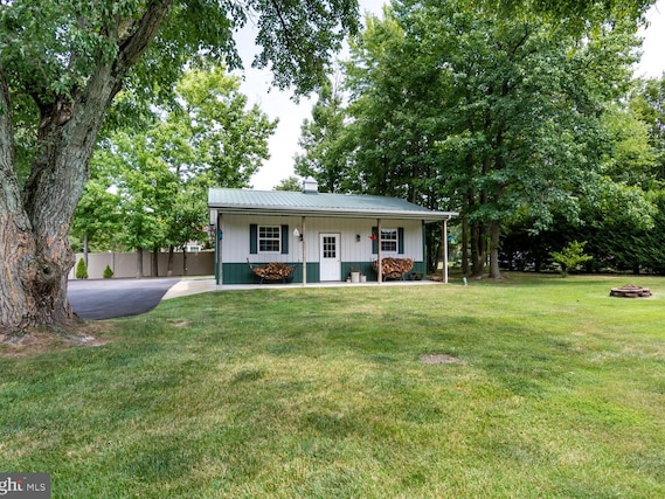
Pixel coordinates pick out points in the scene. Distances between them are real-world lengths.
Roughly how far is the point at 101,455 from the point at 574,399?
10.4ft

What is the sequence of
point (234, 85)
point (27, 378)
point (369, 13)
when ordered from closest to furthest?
1. point (27, 378)
2. point (369, 13)
3. point (234, 85)

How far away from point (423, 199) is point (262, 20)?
14049 mm

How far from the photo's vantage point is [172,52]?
7429mm

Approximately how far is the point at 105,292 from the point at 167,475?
36.2ft

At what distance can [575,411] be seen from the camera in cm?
258

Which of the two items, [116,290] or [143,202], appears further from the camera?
[143,202]

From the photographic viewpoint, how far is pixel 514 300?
8318mm

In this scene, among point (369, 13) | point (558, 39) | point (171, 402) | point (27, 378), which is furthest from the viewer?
point (369, 13)

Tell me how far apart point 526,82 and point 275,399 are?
1293 cm

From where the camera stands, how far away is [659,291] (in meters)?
9.59

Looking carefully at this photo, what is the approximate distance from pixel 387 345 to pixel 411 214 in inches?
347

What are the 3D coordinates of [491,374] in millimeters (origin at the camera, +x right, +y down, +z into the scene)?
(1443, 1133, 3382)

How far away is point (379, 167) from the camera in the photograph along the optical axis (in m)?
18.7

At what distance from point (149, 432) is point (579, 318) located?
6.36 m

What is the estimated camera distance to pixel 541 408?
8.64 ft

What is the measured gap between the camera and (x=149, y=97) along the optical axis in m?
6.99

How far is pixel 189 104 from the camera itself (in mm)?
21628

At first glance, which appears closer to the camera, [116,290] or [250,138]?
[116,290]

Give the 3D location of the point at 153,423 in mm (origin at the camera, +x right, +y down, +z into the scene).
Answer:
(-1169, 1141, 2511)

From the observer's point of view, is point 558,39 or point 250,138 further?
point 250,138

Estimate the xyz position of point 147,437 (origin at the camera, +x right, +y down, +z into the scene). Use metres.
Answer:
(-1.12, 1.14, 2.33)

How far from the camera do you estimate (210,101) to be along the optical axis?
866 inches
